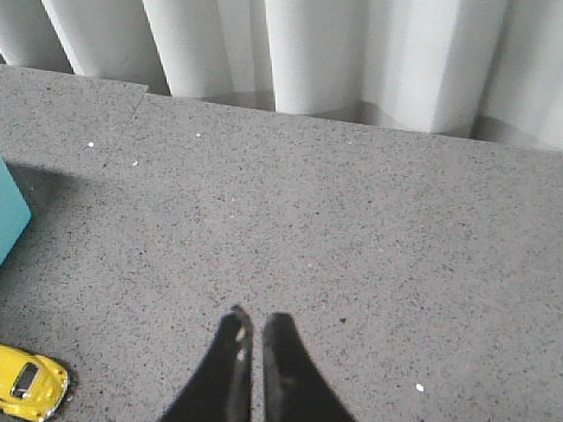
**In terms of depth, which comes first from the camera: pixel [104, 176] or pixel [147, 400]?**
Should be pixel [147, 400].

**In terms of depth, which comes first from the camera: pixel [38, 167] or pixel [370, 414]?**
Should be pixel [370, 414].

**In terms of depth, which comes first from the camera: pixel [43, 67] or pixel [196, 194]?**
Should be pixel [196, 194].

**What is the depth value of pixel [15, 124]?**
Depth: 62.7cm.

